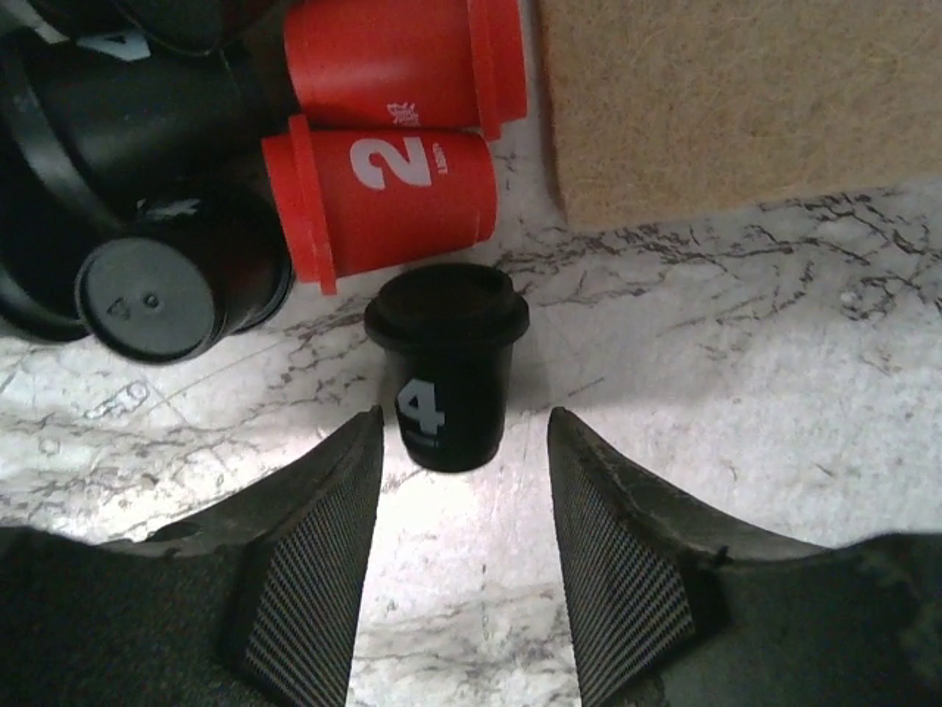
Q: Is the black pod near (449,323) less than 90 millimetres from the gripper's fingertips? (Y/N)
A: Y
